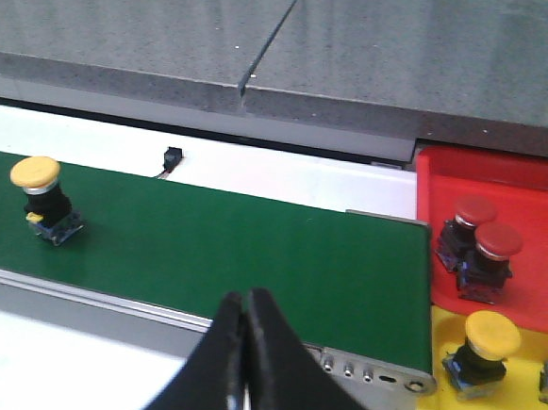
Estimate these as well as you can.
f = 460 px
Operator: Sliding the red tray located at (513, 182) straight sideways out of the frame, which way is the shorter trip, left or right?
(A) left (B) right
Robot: B
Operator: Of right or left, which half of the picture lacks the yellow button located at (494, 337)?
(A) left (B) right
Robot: A
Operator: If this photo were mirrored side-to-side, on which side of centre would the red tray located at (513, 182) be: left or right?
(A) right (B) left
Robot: B
